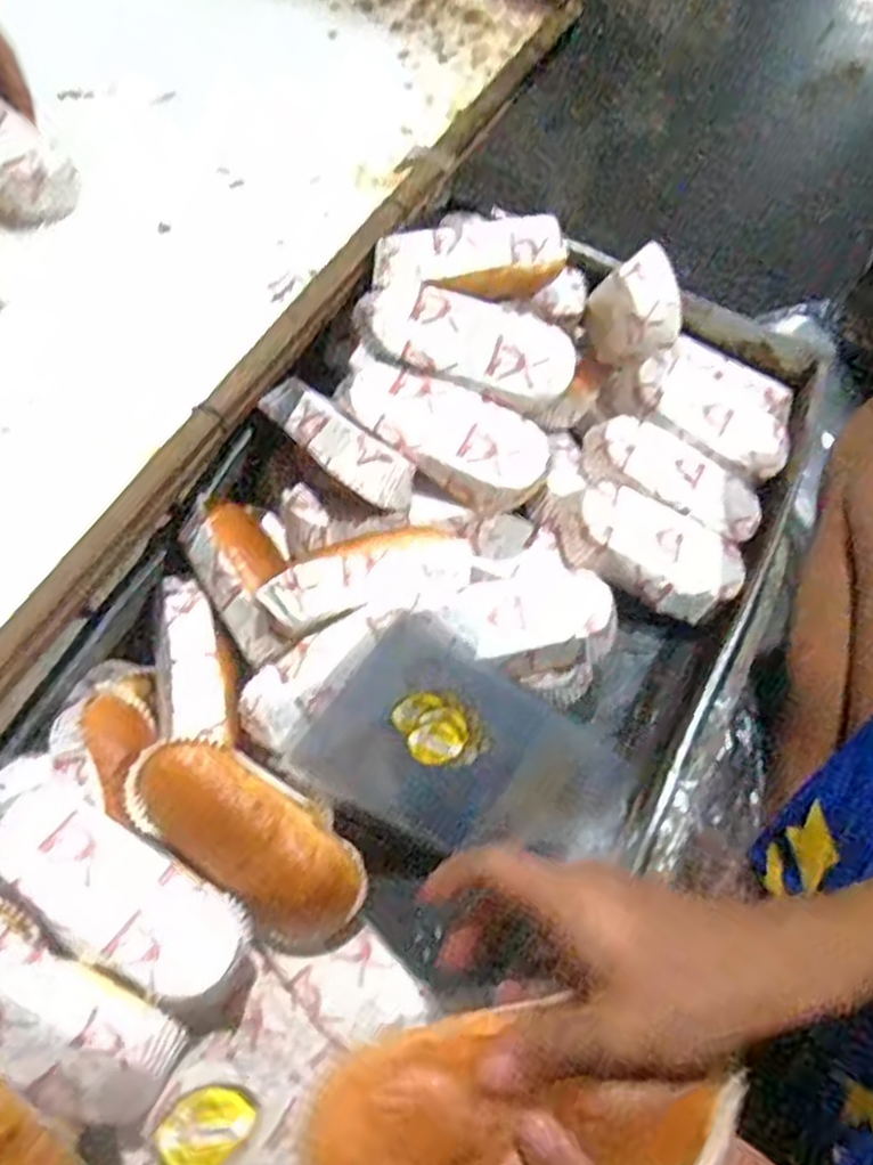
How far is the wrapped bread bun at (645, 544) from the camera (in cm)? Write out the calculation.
Edge pixels: (557, 500), (731, 599)
True span ≈ 14.5 cm
Apparent span = √((731 - 557)² + (599 - 500)²) = 200 px
Focal length ≈ 820 px
Distance = focal length · true span / apparent span = 820 · 14.5 / 200 = 59.5 cm
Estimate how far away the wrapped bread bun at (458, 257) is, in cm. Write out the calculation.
Edge pixels: (374, 258), (567, 256)
True span ≈ 13.4 cm
Apparent span = √((567 - 374)² + (258 - 256)²) = 193 px
Distance = focal length · true span / apparent span = 820 · 13.4 / 193 = 56.9 cm
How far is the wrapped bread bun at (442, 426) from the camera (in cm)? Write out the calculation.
Edge pixels: (344, 379), (540, 485)
True span ≈ 15.2 cm
Apparent span = √((540 - 344)² + (485 - 379)²) = 223 px
Distance = focal length · true span / apparent span = 820 · 15.2 / 223 = 55.9 cm
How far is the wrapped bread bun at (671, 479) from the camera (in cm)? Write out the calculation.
Edge pixels: (585, 433), (761, 516)
True span ≈ 14.6 cm
Apparent span = √((761 - 585)² + (516 - 433)²) = 195 px
Distance = focal length · true span / apparent span = 820 · 14.6 / 195 = 61.4 cm
